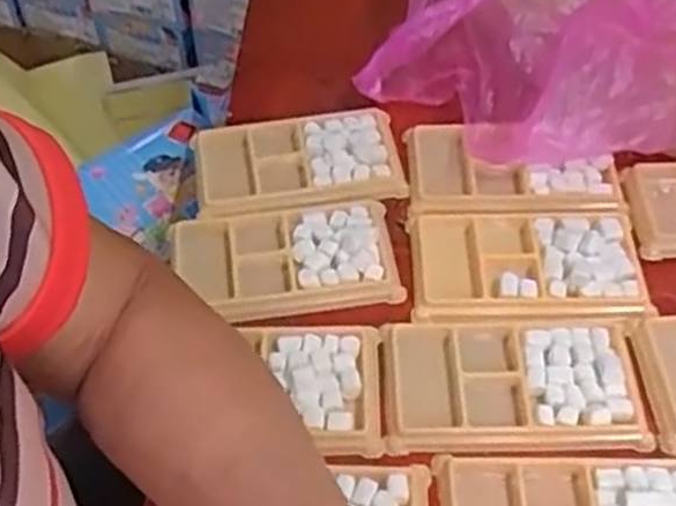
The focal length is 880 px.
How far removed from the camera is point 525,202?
561 millimetres

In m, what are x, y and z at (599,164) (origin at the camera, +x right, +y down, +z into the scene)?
(0.171, -0.058, 0.585)

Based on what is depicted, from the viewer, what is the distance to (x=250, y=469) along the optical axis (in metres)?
0.314

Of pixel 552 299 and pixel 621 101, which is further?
pixel 621 101

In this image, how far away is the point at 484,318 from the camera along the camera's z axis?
0.510 meters

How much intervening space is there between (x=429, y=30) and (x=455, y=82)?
0.049 meters

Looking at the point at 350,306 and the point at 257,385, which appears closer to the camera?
the point at 257,385

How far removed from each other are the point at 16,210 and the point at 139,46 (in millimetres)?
1003

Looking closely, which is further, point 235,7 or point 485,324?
point 235,7

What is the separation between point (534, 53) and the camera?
0.594m

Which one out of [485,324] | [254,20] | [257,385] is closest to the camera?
[257,385]

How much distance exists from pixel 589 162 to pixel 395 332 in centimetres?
18.4

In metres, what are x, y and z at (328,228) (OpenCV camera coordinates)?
(-0.006, -0.016, 0.553)

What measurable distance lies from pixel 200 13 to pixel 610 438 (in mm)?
876

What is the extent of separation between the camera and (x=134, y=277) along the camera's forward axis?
0.362 metres

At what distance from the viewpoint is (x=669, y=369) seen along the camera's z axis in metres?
0.507

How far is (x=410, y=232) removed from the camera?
21.94 inches

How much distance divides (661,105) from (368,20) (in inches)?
9.78

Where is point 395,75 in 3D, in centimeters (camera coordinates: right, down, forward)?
(4.3, -13.1, 65.8)

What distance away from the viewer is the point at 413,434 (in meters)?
0.462

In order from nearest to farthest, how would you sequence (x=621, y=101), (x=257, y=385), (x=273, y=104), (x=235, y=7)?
(x=257, y=385) → (x=621, y=101) → (x=273, y=104) → (x=235, y=7)

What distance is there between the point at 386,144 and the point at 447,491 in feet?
0.818

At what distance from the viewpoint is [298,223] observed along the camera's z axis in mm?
558
